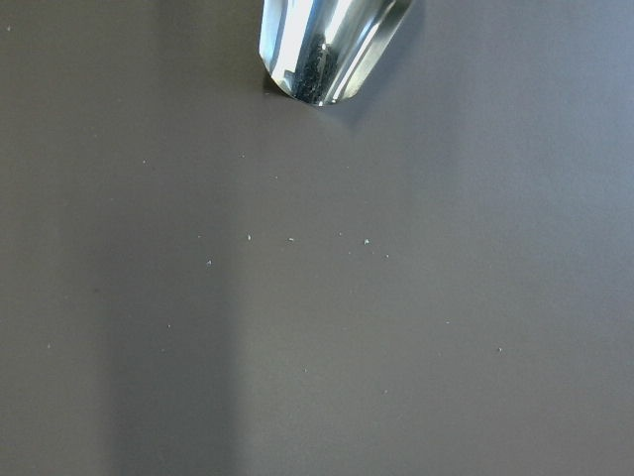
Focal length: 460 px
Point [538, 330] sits 13 inches from the camera.
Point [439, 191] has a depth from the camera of 12 inches.
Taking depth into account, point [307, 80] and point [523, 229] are 7 inches apart.
